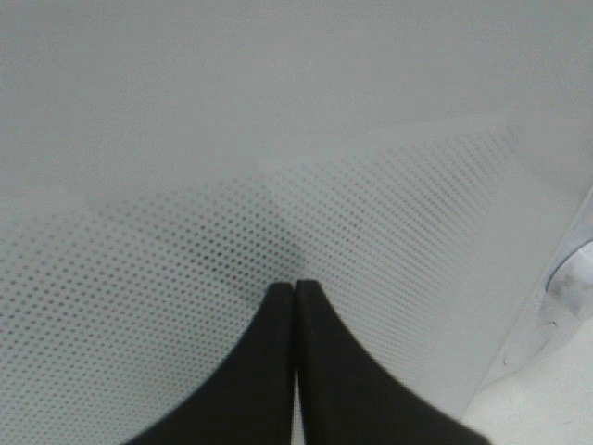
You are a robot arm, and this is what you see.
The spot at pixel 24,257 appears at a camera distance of 10.0 cm.
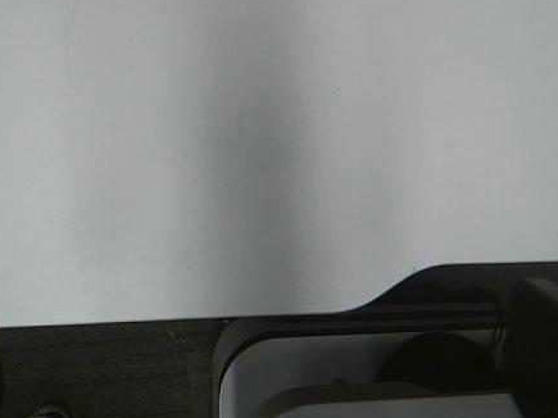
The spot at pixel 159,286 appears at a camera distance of 31.1 cm.
